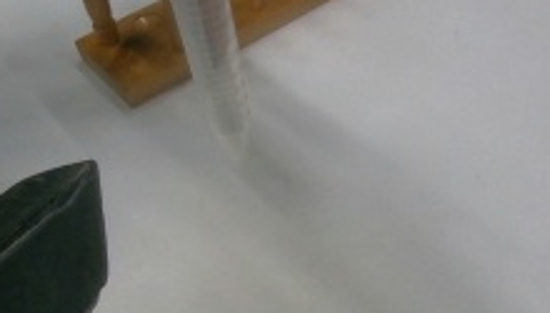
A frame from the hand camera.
Need to know the nearer one: the spot at <273, 96> or the spot at <176, 191>.
A) the spot at <273, 96>
B) the spot at <176, 191>
Answer:
B)
Guess how far the spot at <208, 199> is from the lens.
A) 15 centimeters
B) 28 centimeters
C) 9 centimeters
D) 5 centimeters
Answer:
B)
If I drew a straight line from the spot at <16, 106> to the spot at <208, 199>, how long would it be?
A) 8 centimeters
B) 3 centimeters
C) 5 centimeters
D) 15 centimeters
Answer:
D)
